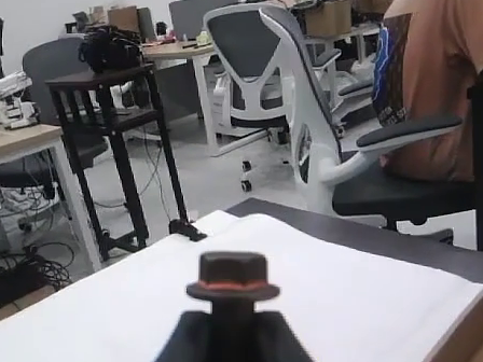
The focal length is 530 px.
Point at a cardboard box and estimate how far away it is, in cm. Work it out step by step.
Position in the image: (328, 22)
Edges: (305, 18), (350, 18)
Span in the image = 350 - 305 = 45 px
Actual span ≈ 28.0 cm
Distance = focal length * actual span / span in the image = 530 * 28.0 / 45 = 329.8 cm
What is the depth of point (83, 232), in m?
1.971
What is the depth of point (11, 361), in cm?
56.9
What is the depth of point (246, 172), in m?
3.371
